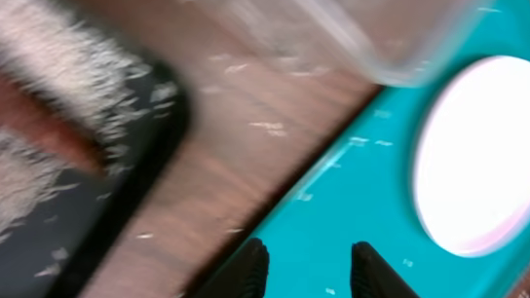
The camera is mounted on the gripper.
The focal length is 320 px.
lateral gap from the fingertips to the teal tray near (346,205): Right by 1.2 inches
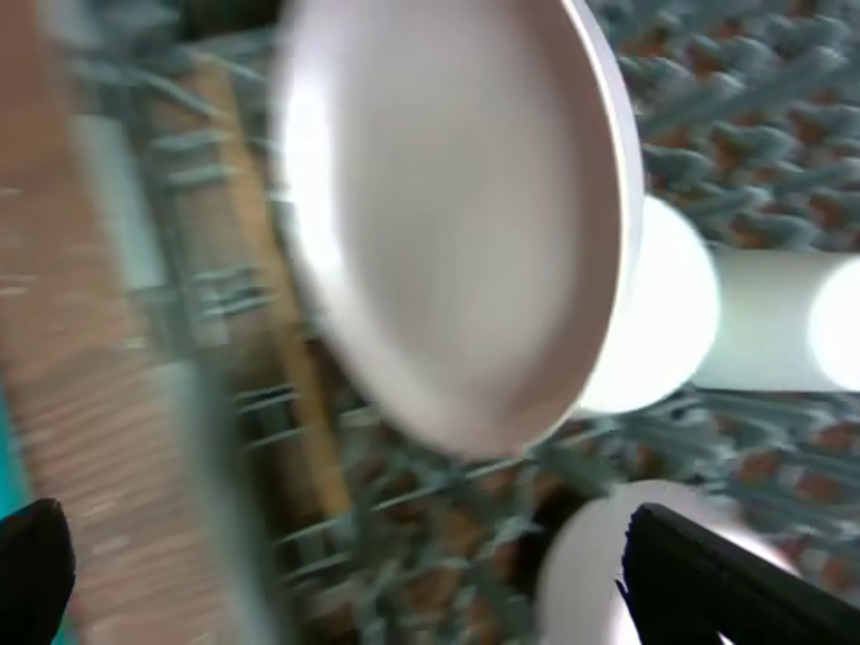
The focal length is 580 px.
lateral gap from the fingertips to the cup near (823,310): Right by 7.8 inches
